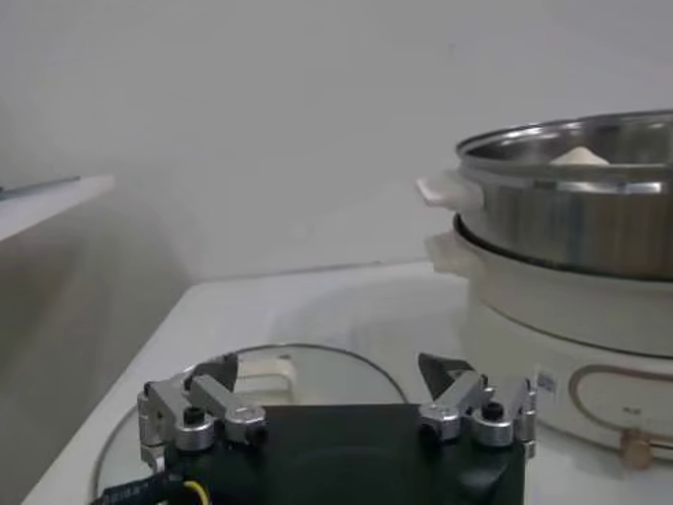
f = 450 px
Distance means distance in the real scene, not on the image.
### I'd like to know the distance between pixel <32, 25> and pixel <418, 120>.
Roughly 593 millimeters

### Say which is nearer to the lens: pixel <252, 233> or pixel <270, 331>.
Pixel <270, 331>

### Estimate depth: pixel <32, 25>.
Roughly 636 millimeters

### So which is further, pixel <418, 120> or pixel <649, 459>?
Pixel <418, 120>

